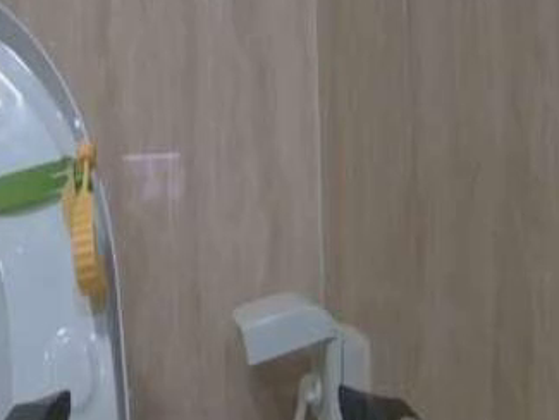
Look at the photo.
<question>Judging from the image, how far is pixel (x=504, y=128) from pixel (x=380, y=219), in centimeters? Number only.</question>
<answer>19.5</answer>
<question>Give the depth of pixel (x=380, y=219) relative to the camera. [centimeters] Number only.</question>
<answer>61.3</answer>
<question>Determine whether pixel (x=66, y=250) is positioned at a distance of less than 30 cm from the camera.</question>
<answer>no</answer>
